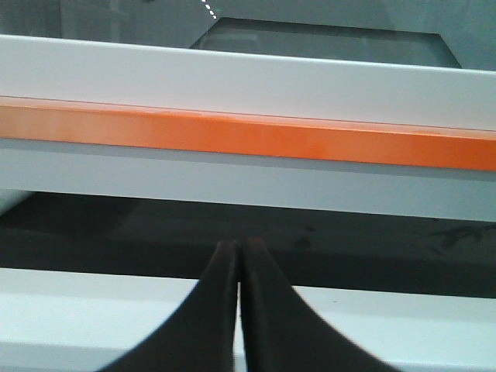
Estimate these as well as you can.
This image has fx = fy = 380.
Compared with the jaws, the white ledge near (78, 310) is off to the left.
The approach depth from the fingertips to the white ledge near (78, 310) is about 0.096 m.
